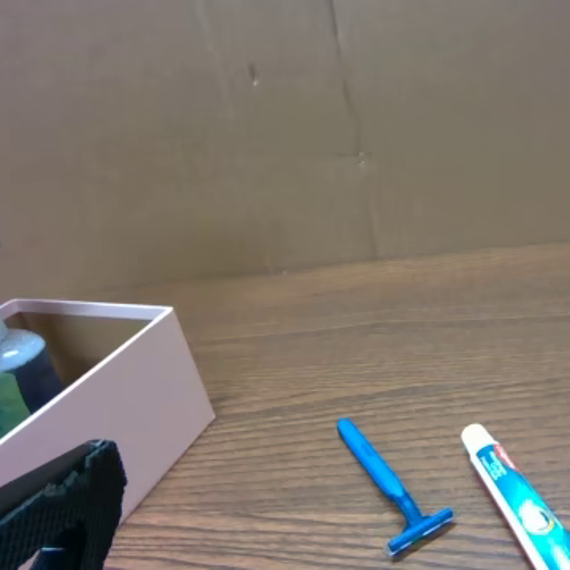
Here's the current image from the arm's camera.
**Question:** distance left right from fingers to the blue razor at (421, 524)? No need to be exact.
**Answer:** My estimate is 0.03 m to the right.

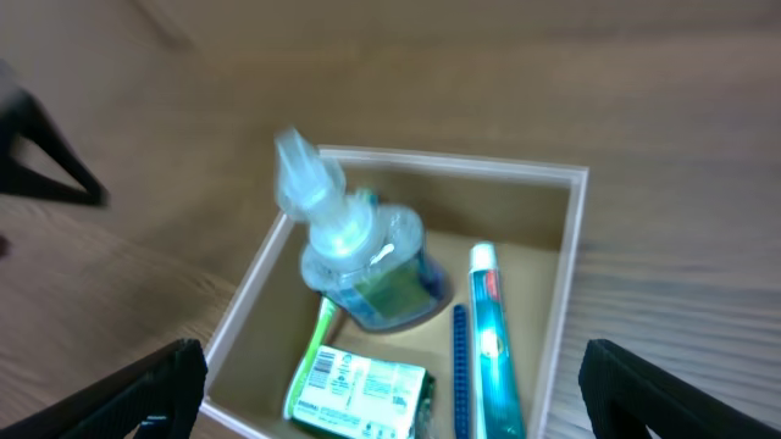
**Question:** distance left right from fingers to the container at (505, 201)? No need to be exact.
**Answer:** My estimate is 0.08 m to the right.

